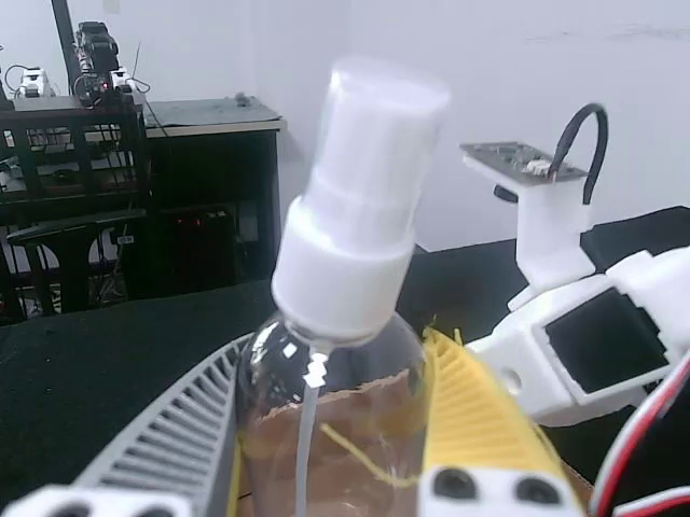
Q1. What's the 3D distance the spot at 219,23 to the spot at 495,18?
A1. 96.4 centimetres

Q2. How far off is the spot at 263,43 from the spot at 264,82?
A2. 12.5 centimetres

Q3. How far from the camera would you say the spot at 495,18 is?
A3. 109.2 centimetres

